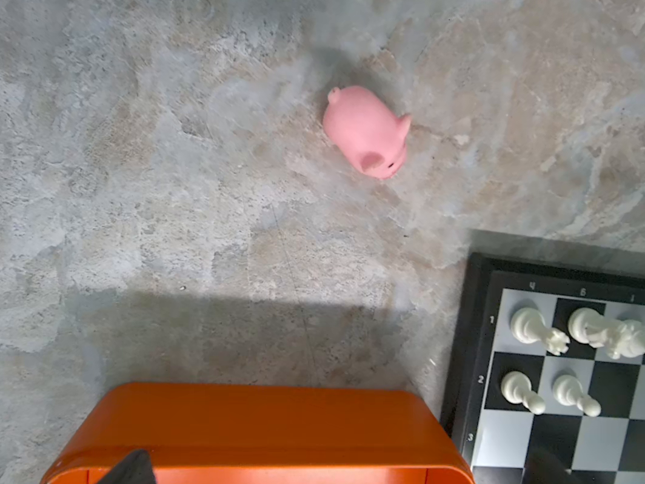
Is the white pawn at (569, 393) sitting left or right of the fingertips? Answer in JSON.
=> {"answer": "right"}
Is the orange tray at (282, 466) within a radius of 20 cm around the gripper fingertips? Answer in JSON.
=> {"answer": true}
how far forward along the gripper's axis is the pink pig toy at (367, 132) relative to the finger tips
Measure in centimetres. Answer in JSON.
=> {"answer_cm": 12.7}
